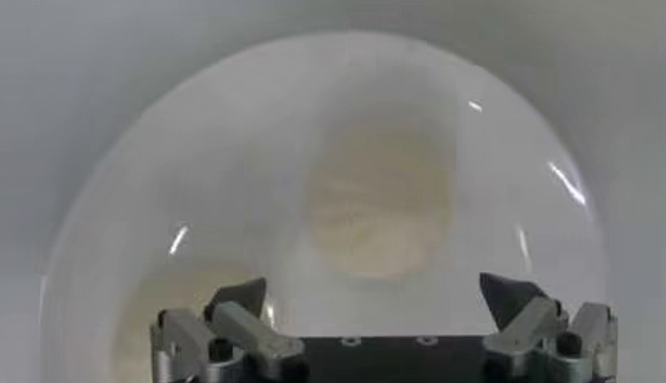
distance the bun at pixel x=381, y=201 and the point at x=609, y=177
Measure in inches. roughly 6.1 inches
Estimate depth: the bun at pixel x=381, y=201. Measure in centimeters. The bun at pixel x=381, y=201 sits about 29.5 centimeters away.
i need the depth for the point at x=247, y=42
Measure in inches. Depth: 11.0 inches.
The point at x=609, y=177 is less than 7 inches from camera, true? no
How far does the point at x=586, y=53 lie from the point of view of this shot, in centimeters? It's about 32.3 centimeters away.
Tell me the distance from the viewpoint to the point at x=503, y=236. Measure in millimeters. Around 310 millimeters.
